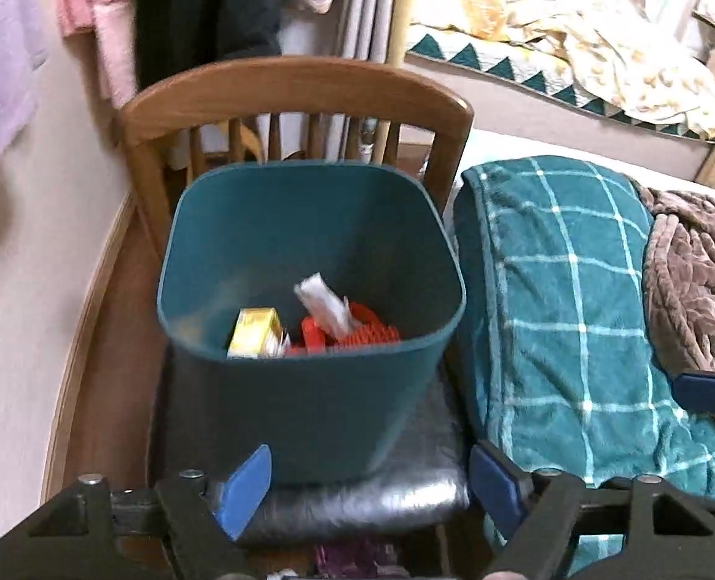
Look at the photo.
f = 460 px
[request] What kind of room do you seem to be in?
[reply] Probably a bedroom
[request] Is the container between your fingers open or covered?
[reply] It is open at the top.
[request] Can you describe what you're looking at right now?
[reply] I see a dark teal plastic bin holding a few small items on a wooden chair with a dark seat, next to a teal checked blanket, with my gripper's blue-tipped fingers in the foreground.
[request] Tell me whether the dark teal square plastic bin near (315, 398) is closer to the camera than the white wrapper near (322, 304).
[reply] yes
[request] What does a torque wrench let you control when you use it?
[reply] How tightly a bolt is turned
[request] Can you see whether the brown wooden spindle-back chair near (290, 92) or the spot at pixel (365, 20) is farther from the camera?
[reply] spot at pixel (365, 20)
